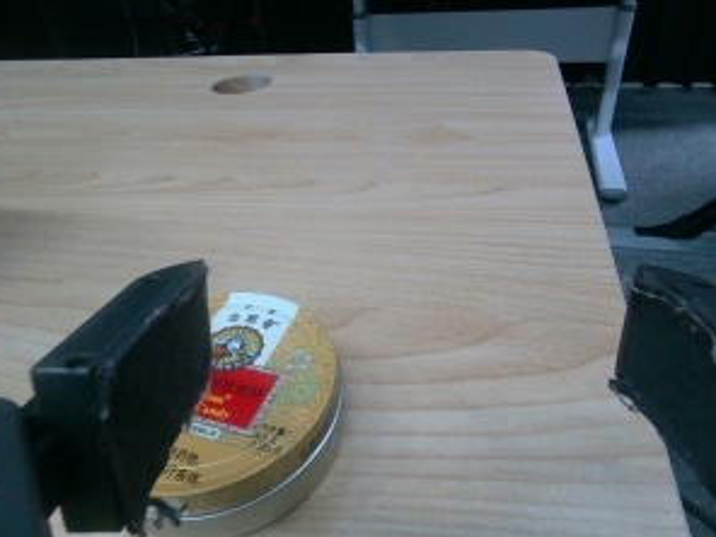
Judging by eye, point (6,10) is 64.2in from the camera.
In camera coordinates, the round gold tin at (255,402) has a depth of 5.4in.
The distance between the lens and point (605,472) is 5.4in.
The 3D distance between the round gold tin at (255,402) and point (6,10) comes to 79.4in.
distance from point (501,356) to point (605,472) is roughly 1.9in
The z-distance from the camera to point (206,458) is 4.9in.
Depth-wise, of point (397,477) and point (484,90), the nearer is point (397,477).
From the lens, point (533,383) is about 6.5in away.
